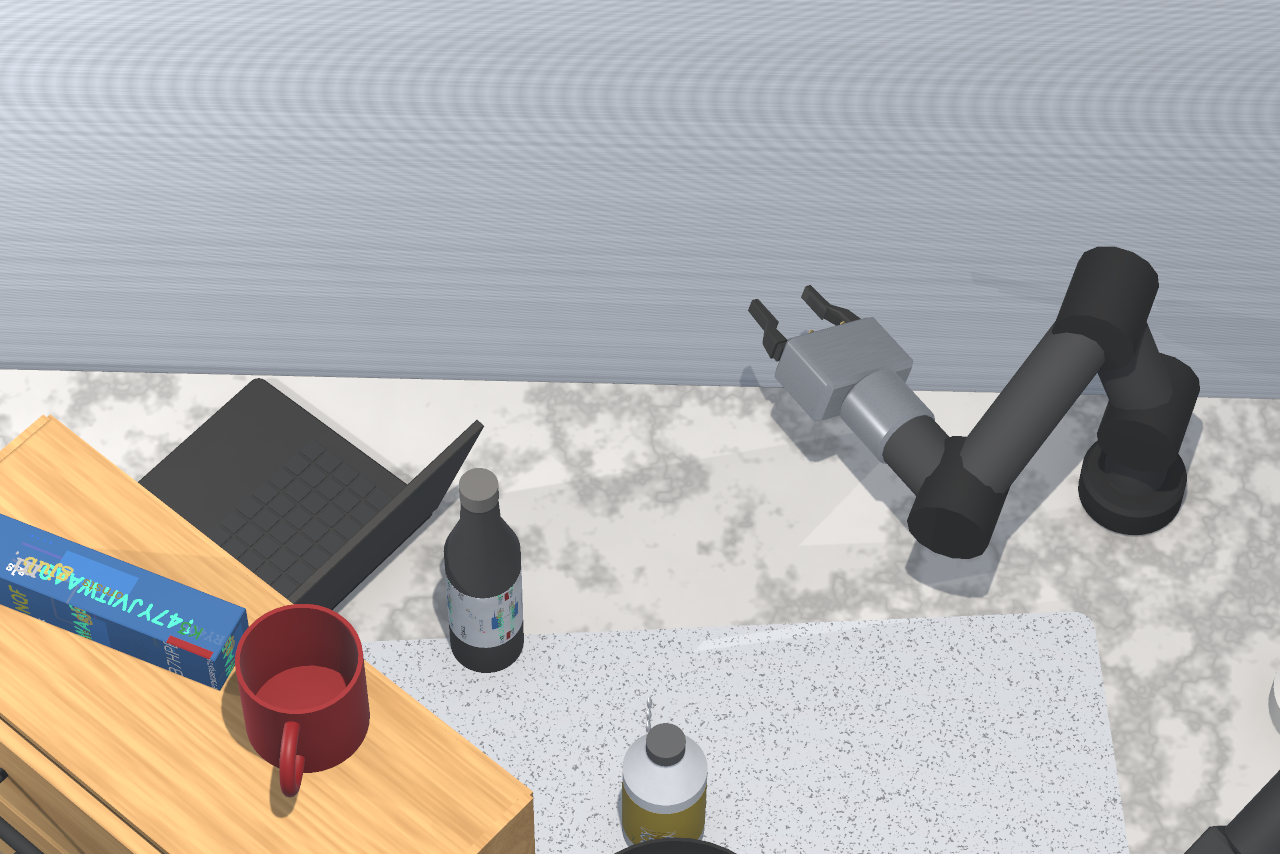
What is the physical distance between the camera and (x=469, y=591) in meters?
2.65

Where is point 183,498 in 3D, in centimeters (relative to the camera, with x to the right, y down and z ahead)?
(-38.0, 6.0, 282.9)

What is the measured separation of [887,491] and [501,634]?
368 mm

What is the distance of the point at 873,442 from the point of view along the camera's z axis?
2.71 meters

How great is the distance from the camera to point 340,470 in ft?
9.33

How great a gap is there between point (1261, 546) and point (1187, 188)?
0.30m

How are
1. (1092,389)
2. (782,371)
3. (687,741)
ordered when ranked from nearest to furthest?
(687,741) → (782,371) → (1092,389)

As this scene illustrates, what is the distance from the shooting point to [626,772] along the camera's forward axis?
2586 millimetres

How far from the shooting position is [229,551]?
9.182 feet

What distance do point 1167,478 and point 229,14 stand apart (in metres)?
0.86

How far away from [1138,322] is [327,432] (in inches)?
27.34

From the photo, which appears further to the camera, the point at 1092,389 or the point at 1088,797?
the point at 1092,389

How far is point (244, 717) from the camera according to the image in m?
2.18

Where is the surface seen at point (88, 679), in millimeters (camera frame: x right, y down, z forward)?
(-361, 165, 2227)

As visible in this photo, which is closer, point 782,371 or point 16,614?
point 16,614

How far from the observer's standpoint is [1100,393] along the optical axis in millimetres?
3063

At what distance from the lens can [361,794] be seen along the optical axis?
2.18 metres

